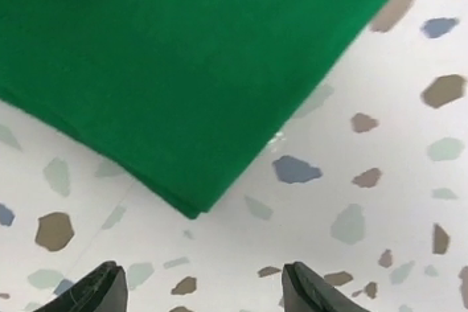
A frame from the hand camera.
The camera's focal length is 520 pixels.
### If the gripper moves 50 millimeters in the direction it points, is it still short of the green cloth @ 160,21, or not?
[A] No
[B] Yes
B

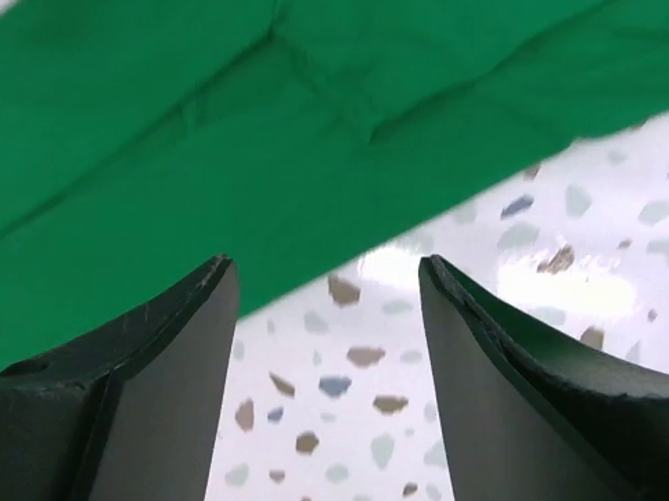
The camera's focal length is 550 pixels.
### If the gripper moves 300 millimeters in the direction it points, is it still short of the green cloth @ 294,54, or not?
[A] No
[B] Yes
A

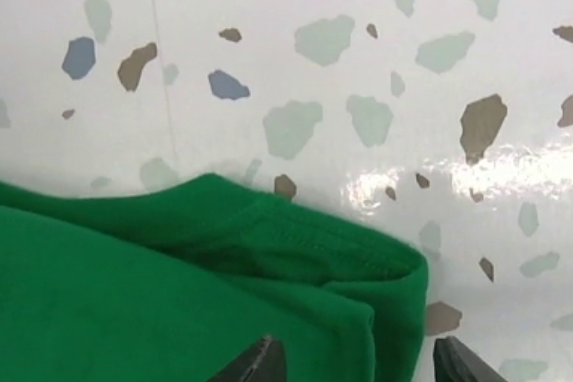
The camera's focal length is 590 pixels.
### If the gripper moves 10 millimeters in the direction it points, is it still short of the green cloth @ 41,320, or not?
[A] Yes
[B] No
A

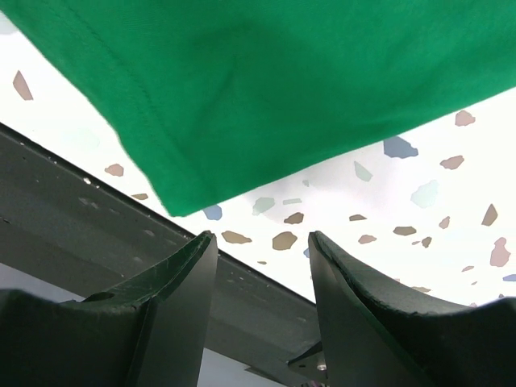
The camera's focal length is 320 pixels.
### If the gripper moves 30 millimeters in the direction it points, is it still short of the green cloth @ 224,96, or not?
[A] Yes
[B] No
A

